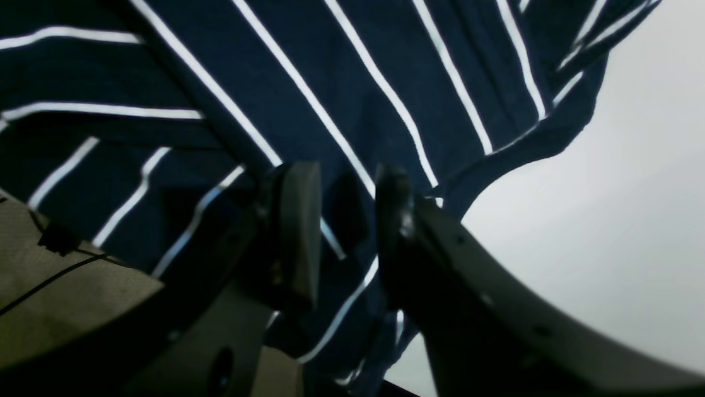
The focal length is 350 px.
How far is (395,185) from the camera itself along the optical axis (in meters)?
0.092

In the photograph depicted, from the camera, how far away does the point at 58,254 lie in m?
0.729

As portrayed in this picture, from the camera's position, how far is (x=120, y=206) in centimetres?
14.6

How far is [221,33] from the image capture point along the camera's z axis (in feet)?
0.456

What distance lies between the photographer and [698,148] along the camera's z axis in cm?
20.6

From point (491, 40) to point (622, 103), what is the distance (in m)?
0.095

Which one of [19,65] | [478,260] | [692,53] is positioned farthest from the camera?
[692,53]

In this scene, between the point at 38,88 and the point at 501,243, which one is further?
the point at 501,243

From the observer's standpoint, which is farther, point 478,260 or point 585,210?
point 585,210

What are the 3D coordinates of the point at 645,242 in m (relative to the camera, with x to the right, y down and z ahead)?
(0.192, 0.029, 0.217)

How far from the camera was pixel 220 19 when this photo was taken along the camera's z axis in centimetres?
13.9

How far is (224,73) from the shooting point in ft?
0.464

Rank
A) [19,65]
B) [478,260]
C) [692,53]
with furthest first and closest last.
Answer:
[692,53]
[19,65]
[478,260]

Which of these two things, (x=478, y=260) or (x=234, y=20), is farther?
(x=234, y=20)

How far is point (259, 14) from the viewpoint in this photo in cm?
14.1

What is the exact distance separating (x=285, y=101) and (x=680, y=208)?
0.256 meters

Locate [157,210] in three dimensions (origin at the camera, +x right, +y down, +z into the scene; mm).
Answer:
(-83, 5, 150)

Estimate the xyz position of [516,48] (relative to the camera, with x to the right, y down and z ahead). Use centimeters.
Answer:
(7.8, -7.0, 16.2)

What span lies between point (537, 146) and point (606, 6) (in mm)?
75

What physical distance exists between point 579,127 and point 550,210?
48 millimetres

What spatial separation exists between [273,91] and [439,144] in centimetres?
7.9

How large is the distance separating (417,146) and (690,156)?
0.186 metres

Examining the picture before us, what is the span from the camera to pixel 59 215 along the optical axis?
14.0cm
